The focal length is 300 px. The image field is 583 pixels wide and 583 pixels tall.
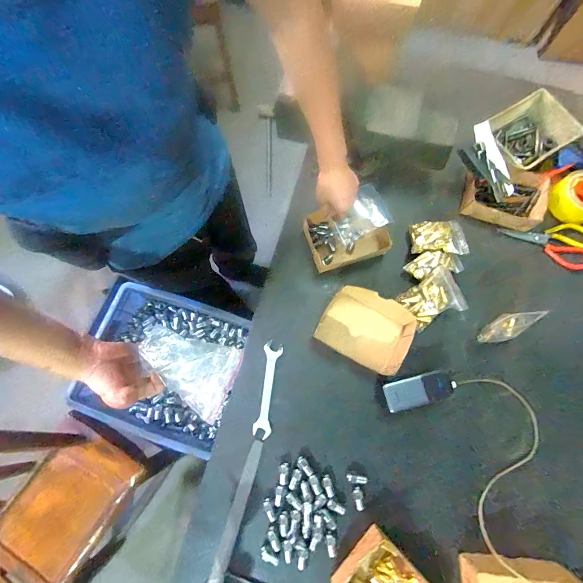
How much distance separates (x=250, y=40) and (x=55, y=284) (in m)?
1.101

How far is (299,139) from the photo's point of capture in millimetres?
702

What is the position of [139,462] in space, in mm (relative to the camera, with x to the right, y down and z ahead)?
(-403, 452, 788)

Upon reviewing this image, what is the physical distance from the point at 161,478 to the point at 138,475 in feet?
1.149

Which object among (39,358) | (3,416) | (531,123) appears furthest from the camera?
(3,416)

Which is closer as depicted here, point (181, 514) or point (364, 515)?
point (364, 515)

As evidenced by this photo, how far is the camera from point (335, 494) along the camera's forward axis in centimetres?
53.6

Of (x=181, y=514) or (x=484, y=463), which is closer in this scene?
(x=484, y=463)

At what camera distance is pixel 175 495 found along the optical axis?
103.5cm

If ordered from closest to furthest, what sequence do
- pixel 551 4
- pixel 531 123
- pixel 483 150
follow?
1. pixel 483 150
2. pixel 531 123
3. pixel 551 4

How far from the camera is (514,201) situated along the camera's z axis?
0.671m

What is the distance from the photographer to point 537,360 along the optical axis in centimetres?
64.2

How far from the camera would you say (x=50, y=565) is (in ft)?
2.355

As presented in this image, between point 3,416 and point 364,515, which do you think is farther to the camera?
point 3,416

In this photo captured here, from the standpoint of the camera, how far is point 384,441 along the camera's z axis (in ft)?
1.847

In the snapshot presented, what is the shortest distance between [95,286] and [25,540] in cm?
82.8

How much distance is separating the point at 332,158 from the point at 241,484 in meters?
0.599

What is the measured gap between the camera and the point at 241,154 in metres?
0.739

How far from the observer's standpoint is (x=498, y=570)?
0.479m

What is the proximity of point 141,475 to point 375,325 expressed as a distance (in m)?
0.712

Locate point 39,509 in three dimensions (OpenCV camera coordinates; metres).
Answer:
(-0.630, 0.544, 0.745)

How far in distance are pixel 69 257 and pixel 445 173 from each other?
0.798 m

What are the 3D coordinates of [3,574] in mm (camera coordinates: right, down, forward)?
(-675, 663, 699)
